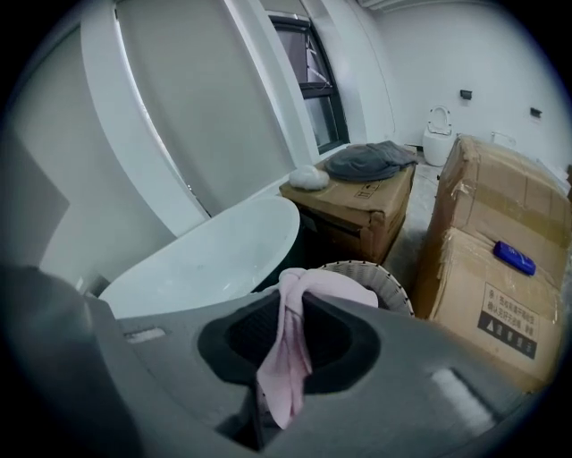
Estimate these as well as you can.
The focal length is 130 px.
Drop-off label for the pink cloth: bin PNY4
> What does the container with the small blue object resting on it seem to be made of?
It seems to be made of brown cardboard.
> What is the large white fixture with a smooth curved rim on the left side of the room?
It is a bathtub.
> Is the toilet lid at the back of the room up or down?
The lid is up
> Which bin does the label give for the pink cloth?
The label gives bin PNY4.
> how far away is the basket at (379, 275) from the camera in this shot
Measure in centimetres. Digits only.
37.1
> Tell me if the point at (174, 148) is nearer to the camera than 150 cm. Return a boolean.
true
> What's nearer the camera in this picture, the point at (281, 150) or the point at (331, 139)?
point at (281, 150)
